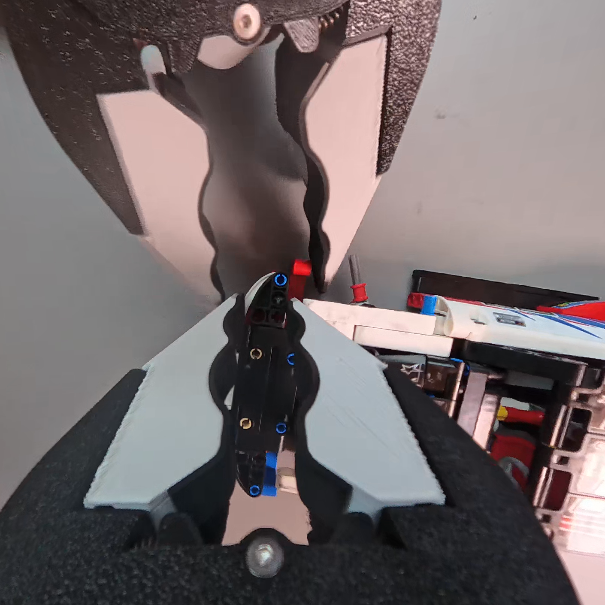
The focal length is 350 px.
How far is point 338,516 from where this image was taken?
0.224 ft

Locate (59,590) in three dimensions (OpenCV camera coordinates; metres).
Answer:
(-0.033, 0.040, 0.041)

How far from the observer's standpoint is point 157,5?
0.074 meters

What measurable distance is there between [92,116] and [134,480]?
0.086 m

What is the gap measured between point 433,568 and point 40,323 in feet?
0.641

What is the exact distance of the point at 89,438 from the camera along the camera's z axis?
0.068m

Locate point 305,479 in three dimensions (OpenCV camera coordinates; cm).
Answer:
(0.0, 3.9, 7.1)

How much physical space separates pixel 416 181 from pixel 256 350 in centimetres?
11.8

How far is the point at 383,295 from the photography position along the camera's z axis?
0.620 feet

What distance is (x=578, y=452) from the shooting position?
0.133 m

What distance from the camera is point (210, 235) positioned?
12.7 cm

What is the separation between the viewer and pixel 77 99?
8.2cm

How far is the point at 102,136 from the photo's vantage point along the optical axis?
89 millimetres

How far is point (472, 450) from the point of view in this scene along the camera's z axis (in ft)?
0.242

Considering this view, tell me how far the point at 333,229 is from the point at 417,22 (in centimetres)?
6.1

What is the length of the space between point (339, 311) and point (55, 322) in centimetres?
14.4

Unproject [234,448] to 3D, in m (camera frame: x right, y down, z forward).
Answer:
(-0.030, 0.066, 0.145)

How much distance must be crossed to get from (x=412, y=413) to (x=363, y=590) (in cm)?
4.3
